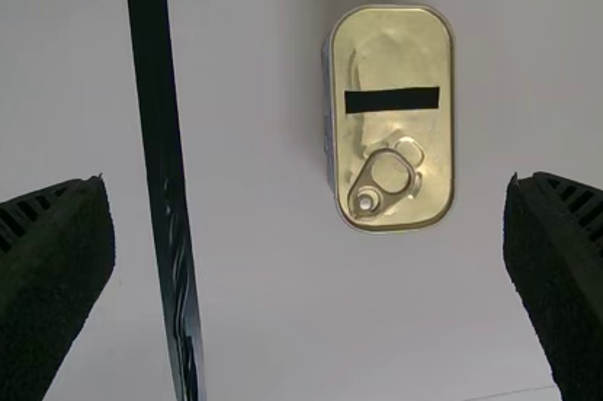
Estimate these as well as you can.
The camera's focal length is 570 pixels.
Do you know how wide the SPAM tin is, in millimetres? Reply in plain English.
Answer:
The true width of the SPAM tin is 58 millimetres.
depth of the SPAM tin
Report lengths in millimetres. Reply in plain English.
Answer:
Along the camera's viewing axis, the SPAM tin is 253 millimetres out.
